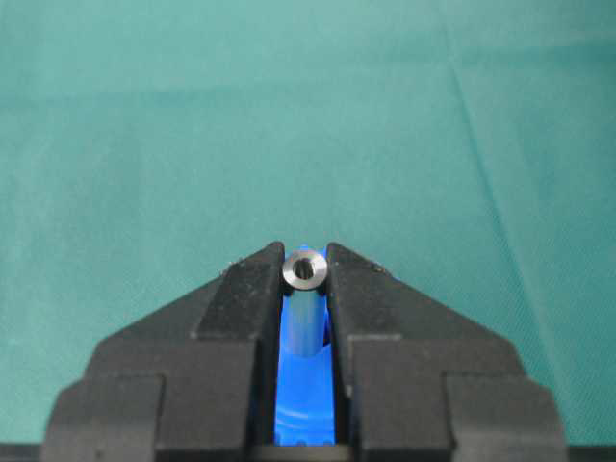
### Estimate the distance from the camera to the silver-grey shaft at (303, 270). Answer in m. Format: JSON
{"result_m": 0.145}

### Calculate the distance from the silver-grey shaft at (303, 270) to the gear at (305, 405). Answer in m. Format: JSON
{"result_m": 0.067}

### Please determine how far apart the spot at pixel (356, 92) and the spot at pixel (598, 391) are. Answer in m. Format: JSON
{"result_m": 0.176}

